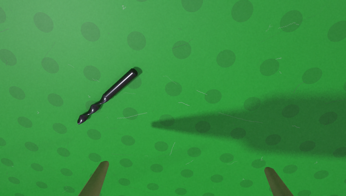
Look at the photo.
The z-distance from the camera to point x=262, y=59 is 128 mm.
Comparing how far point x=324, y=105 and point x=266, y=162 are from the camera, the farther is point x=266, y=162.
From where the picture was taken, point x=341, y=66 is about 127 mm away.
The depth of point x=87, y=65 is 137 mm.
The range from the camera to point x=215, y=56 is 129 mm.
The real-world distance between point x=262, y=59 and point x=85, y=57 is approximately 115 mm.
